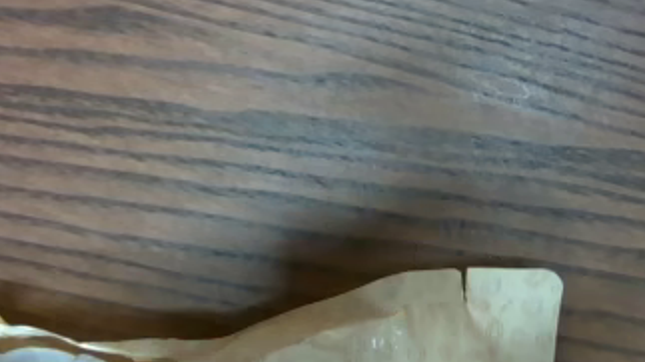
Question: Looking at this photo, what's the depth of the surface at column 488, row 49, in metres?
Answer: 0.182 metres

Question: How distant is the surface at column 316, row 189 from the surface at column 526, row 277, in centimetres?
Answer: 6.6 centimetres

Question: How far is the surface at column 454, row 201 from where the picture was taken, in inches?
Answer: 7.4 inches

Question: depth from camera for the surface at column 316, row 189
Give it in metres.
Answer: 0.193 metres

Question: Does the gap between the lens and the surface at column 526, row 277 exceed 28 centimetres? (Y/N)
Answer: N

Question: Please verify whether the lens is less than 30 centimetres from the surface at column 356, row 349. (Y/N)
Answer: Y

